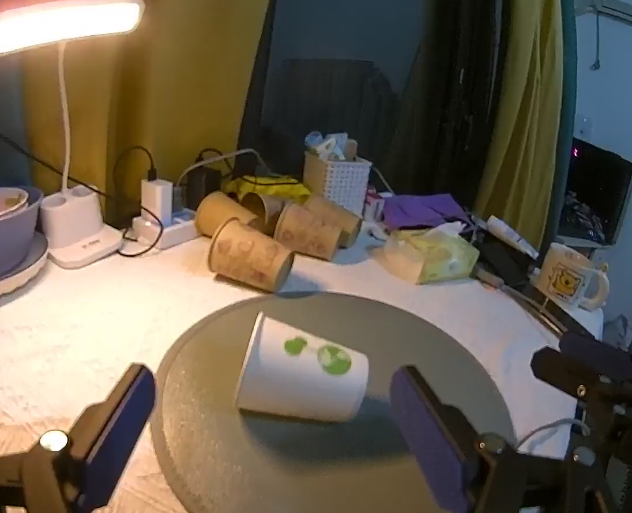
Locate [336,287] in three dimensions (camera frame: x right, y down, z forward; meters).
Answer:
(0.026, 0.039, 0.440)

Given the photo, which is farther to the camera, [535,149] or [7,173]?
[535,149]

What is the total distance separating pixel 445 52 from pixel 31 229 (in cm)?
132.0

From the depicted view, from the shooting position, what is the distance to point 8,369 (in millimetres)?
198

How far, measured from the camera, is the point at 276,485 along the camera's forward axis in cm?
18.8

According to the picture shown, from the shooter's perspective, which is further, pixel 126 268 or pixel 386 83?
pixel 386 83

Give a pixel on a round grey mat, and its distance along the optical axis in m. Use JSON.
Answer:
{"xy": [330, 482], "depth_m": 0.196}

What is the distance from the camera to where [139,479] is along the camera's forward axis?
16.6 centimetres

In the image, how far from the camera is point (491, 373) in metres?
0.328

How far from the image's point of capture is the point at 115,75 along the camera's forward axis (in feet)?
1.194

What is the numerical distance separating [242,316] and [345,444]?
0.172 meters

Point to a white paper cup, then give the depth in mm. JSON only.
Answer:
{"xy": [300, 374], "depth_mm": 213}

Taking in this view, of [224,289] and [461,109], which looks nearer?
[224,289]

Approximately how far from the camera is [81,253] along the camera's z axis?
0.375 m

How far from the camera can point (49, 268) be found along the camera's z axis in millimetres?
347

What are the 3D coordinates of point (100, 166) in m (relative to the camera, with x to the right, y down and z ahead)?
(-0.293, -0.130, 0.411)

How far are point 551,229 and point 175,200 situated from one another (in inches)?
46.99

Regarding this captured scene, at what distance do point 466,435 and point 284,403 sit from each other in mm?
160

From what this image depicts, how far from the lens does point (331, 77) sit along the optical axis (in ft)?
2.460
